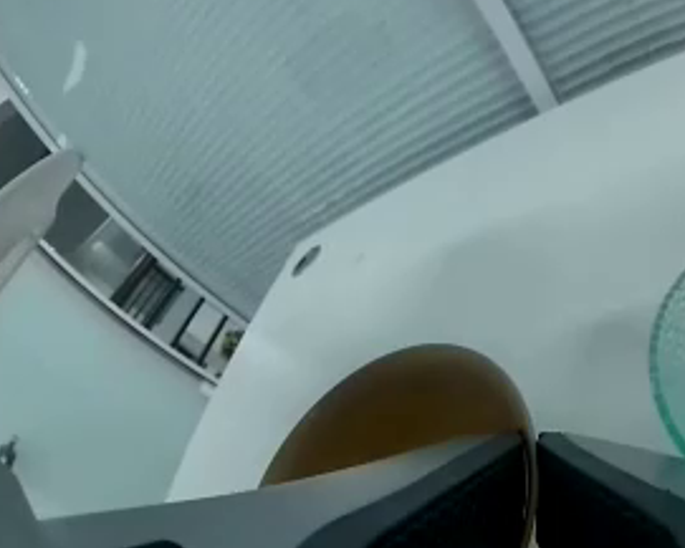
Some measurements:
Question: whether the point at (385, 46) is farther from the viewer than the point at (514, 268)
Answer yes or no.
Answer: Yes

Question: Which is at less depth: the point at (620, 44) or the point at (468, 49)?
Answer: point at (620, 44)

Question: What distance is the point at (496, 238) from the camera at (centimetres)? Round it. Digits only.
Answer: 32

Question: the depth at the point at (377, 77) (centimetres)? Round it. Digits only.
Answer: 59

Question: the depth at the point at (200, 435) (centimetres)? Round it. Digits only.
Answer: 55

